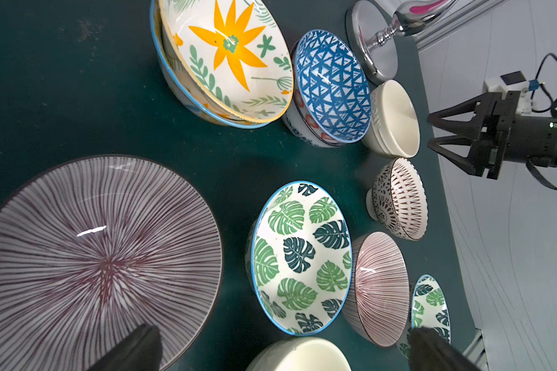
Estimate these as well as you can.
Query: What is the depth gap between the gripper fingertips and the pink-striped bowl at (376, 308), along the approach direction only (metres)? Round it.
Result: around 0.17 metres
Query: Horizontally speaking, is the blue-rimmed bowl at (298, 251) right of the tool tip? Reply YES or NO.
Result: YES
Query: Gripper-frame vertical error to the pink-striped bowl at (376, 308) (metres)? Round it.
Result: 0.18 metres down
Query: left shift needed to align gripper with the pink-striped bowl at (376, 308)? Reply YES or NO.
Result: NO
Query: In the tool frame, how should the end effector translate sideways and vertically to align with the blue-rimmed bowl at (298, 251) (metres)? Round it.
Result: 0.01 metres right and 0.09 metres down
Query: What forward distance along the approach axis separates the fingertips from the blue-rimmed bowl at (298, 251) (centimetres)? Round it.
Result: around 16 centimetres
